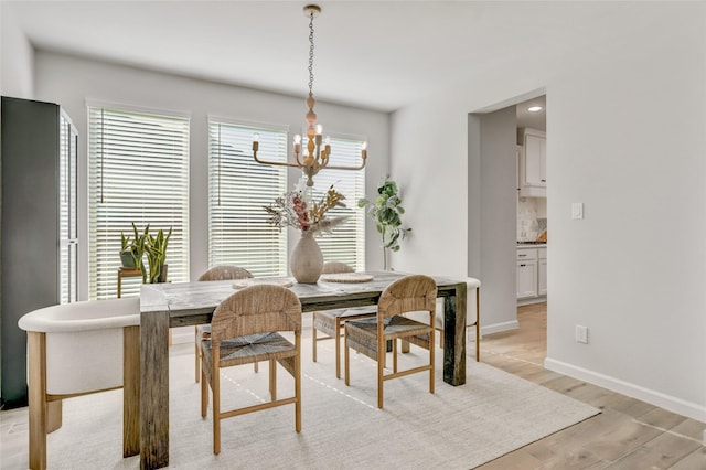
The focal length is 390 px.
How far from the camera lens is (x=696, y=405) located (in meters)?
2.36

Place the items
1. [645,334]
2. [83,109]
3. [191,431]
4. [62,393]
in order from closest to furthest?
[62,393], [191,431], [645,334], [83,109]

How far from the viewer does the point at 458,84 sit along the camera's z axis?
4.11 metres

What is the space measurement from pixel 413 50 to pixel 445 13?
60 centimetres

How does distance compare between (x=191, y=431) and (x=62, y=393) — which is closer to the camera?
(x=62, y=393)

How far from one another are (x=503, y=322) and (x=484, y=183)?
5.09ft

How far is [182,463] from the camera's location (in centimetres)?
189

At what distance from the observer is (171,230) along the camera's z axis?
373 centimetres

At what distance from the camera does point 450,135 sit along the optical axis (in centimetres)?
422

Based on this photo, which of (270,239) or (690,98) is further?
(270,239)

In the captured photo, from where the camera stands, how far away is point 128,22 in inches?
113

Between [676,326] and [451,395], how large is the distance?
1461 mm

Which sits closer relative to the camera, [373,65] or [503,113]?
[373,65]

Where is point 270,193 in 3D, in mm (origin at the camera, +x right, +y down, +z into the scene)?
(-923, -464, 4422)

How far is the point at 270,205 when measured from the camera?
4.23 meters

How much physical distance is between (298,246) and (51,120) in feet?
5.93

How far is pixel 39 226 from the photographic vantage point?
2.53m

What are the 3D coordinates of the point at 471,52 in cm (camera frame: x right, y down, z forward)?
(102, -158, 340)

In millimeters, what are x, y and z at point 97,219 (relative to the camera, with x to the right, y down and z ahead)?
(-2347, -147, 3619)

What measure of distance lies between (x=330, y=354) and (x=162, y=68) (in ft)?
10.2

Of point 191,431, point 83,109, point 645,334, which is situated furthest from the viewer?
point 83,109

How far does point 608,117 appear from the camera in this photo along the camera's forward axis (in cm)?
282

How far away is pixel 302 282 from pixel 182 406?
109 cm
